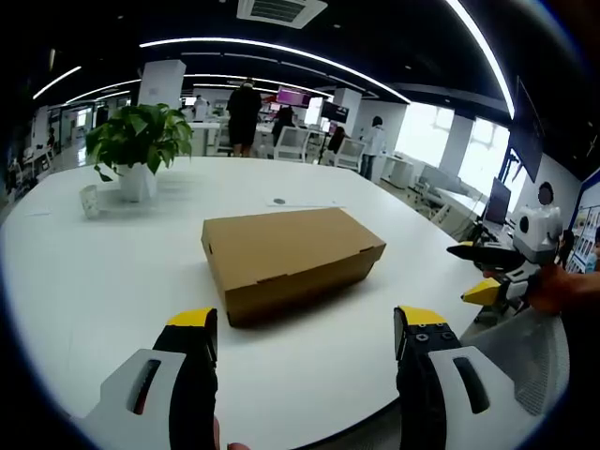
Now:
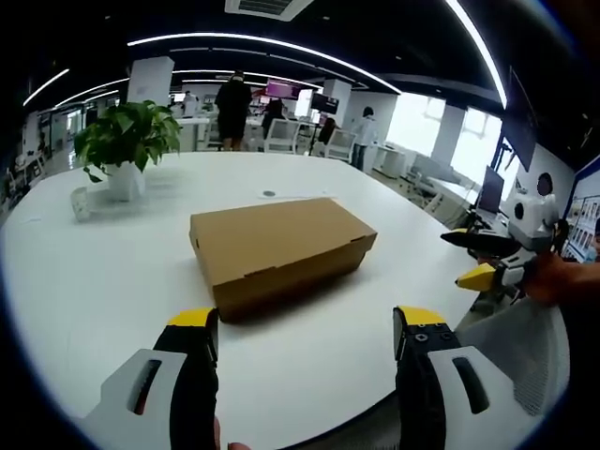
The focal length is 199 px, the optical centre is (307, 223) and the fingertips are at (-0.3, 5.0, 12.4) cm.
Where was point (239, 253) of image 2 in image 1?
[251, 260]
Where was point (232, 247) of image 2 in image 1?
[243, 253]
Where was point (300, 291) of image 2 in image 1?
[308, 299]
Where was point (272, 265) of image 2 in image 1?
[284, 273]
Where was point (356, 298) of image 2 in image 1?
[363, 308]
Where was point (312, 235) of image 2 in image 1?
[322, 245]
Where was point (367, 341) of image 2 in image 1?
[372, 349]
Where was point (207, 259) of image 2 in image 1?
[219, 264]
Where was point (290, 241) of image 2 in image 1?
[300, 250]
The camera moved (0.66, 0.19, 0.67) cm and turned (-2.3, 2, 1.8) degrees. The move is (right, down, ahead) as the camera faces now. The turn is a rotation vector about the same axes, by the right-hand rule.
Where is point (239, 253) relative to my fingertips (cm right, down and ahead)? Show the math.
In image 1: (251, 260)
Lens distortion: small
Without the rotation = (251, 260) rotated by (2.3, -2, -1.8) degrees = (245, 254)
Parallax in x = 245 - 239 = 6 px, too small to triangulate
Depth: about 24.0 cm
Right of the camera: about -8.6 cm
Down from the camera: about 3.9 cm
Offset = (right, down, depth) - fingertips = (-8.6, 3.9, 24.0) - (-0.3, 5.0, 12.4) = (-8.3, -1.1, 11.6) cm
Is that point where the fingertips would close? no
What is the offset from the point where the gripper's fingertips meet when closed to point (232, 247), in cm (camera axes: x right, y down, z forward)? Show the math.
In image 1: (243, 253)
Lens distortion: small
Without the rotation = (243, 253) rotated by (2.3, -2, -1.8) degrees = (236, 247)
Parallax in x = 236 - 232 = 4 px, too small to triangulate
Depth: about 24.8 cm
Right of the camera: about -9.9 cm
Down from the camera: about 3.1 cm
Offset = (right, down, depth) - fingertips = (-9.9, 3.1, 24.8) - (-0.3, 5.0, 12.4) = (-9.6, -1.9, 12.4) cm
Is that point where the fingertips would close? no
